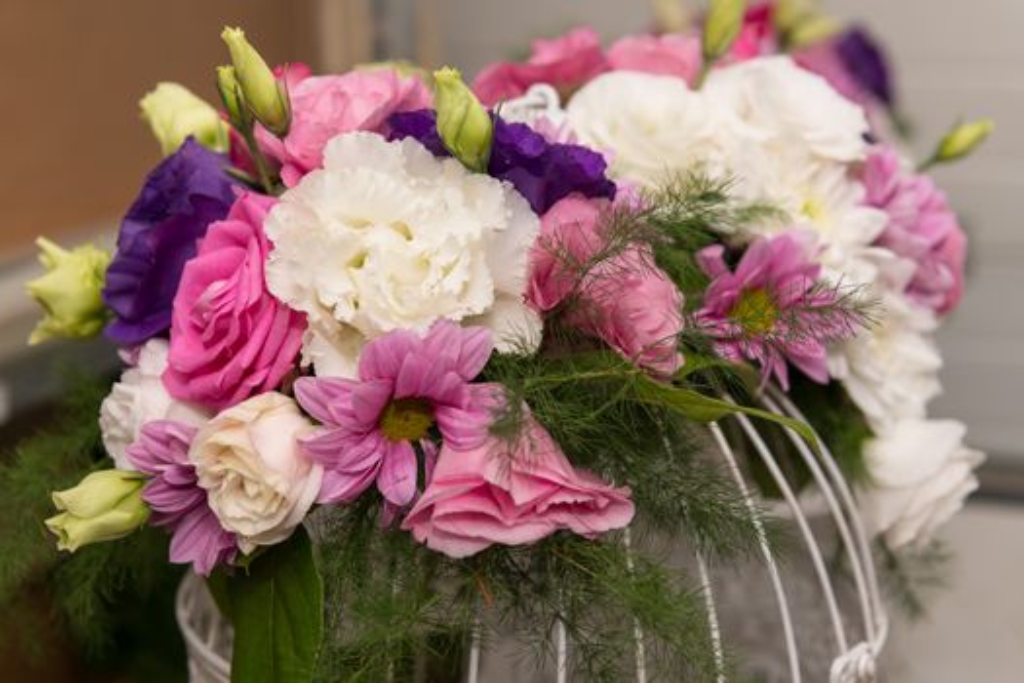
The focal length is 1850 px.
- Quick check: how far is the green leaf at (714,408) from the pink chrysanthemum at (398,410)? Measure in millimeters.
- Approx. 83 mm.
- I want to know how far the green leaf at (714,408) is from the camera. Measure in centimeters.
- Approx. 48.6 cm.
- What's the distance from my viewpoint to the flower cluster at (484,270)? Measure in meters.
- Approx. 0.484 m.
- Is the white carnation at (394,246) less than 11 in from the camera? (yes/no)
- No.
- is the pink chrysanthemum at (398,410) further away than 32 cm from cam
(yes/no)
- Yes.
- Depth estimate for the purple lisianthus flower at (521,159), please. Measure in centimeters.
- Approx. 49.9 cm.
